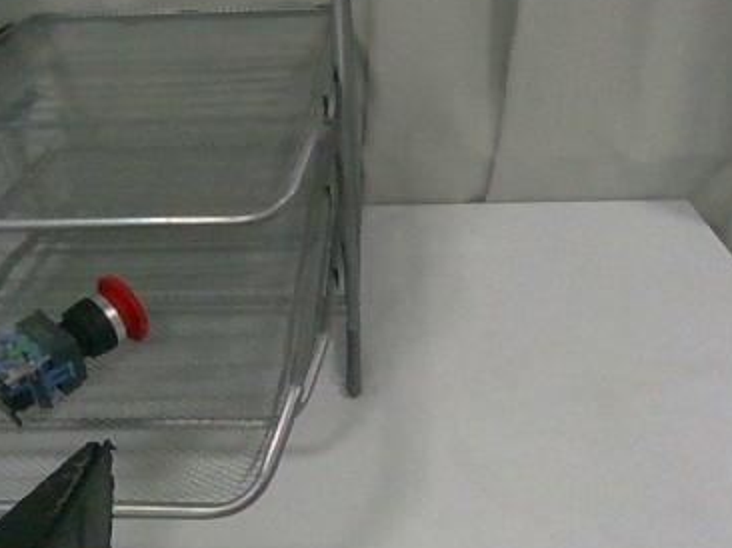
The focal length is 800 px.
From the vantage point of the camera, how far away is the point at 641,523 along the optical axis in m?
0.426

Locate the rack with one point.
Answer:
[65, 223]

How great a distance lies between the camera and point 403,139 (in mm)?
693

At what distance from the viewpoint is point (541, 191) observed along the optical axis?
72.4 cm

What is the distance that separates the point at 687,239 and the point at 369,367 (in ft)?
1.053

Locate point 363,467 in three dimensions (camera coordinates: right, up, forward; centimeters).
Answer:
(-0.2, -11.1, 46.0)

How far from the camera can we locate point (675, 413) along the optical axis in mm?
500

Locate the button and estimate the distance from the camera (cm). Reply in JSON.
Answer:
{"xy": [65, 343], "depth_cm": 37.1}

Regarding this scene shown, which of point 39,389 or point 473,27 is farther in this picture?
point 473,27

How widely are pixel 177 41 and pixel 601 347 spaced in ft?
1.321

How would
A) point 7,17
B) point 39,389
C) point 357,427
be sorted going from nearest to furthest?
1. point 39,389
2. point 357,427
3. point 7,17

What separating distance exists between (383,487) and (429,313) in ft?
0.569

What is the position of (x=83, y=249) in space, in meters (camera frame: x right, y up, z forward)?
(-0.238, 0.021, 0.663)

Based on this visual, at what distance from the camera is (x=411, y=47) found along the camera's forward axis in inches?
25.45

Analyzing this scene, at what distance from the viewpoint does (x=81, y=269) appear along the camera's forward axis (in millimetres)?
635

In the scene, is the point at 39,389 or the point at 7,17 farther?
the point at 7,17

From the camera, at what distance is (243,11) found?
618mm

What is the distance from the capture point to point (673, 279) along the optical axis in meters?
0.633

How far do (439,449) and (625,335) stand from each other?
180 millimetres
